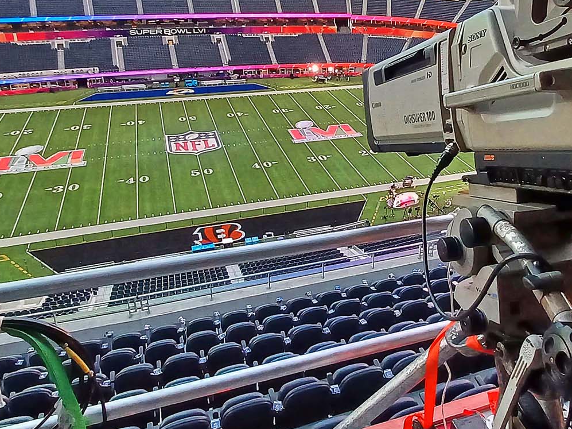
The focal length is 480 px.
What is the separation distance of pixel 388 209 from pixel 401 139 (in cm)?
1446

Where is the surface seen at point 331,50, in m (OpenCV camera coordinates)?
(3.69, -13.01, 36.71)

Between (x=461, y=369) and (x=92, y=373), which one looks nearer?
(x=92, y=373)

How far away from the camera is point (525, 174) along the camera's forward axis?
5.56 ft

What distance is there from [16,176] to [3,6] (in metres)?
20.4

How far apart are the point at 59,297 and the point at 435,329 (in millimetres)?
12146

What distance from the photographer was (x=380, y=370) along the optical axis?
16.3ft

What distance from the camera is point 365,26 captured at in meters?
38.3

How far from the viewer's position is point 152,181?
1956 cm

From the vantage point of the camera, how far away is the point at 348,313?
743 centimetres

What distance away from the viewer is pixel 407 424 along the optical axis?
2.40 metres

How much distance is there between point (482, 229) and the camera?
1682 millimetres

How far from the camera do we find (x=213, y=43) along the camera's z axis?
35947mm

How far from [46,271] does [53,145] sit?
10.7 metres

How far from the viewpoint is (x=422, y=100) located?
233 cm

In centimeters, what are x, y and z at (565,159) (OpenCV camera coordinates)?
(89, -17, 144)

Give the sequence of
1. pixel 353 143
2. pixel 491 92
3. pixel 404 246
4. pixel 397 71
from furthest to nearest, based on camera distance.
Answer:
pixel 353 143, pixel 404 246, pixel 397 71, pixel 491 92

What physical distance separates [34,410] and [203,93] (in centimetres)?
2780

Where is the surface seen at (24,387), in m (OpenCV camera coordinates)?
(-3.04, 1.98, 6.41)

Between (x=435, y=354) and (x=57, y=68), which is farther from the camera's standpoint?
(x=57, y=68)

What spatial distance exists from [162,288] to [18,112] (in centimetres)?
1982

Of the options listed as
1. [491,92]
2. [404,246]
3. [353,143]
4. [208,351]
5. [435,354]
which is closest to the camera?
[491,92]

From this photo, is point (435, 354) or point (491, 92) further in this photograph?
point (435, 354)
